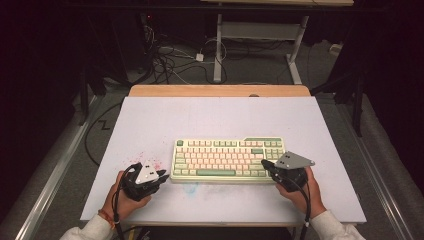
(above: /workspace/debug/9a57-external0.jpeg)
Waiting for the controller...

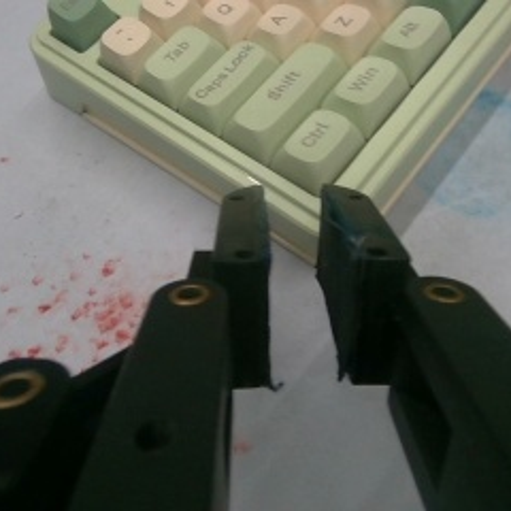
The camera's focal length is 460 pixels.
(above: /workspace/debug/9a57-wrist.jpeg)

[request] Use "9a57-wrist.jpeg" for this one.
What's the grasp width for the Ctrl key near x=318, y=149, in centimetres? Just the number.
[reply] 2.2
